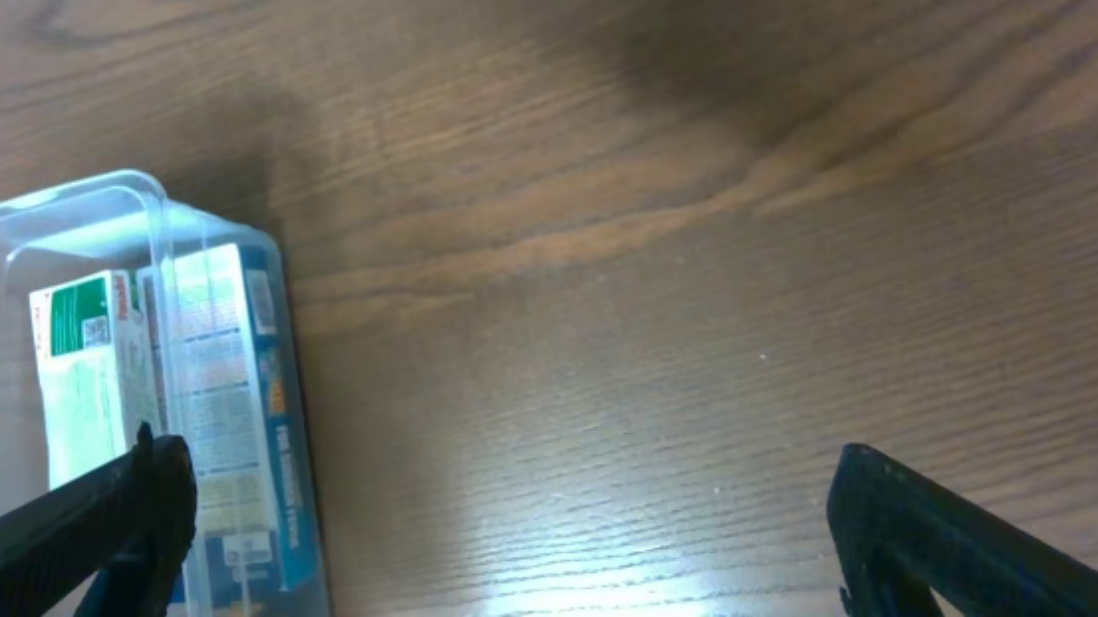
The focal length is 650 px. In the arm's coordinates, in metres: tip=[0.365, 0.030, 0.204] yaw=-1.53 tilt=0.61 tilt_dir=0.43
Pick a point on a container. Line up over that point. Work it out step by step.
Container: at (100, 223)
Going straight down, the gripper lands at: (629, 391)
Offset right in the image ≈ -0.235 m
Offset up in the image ≈ 0.074 m
Image right, in the arm's axes = (cos(yaw), sin(yaw)) = (cos(-1.53), sin(-1.53)) = (0.041, -0.999)
Image up, in the arm's axes = (-sin(yaw), cos(yaw)) = (0.999, 0.041)
Move = offset right × image right + offset up × image up = -0.235 × (0.041, -0.999) + 0.074 × (0.999, 0.041) = (0.064, 0.238) m
New position = tip + move = (0.365, 0.030) + (0.064, 0.238) = (0.429, 0.268) m
Distance to move = √(0.064² + 0.238²) = 0.246 m
Lined up before the move (within 0.02 m)? 0.246 ≥ 0.02, so no
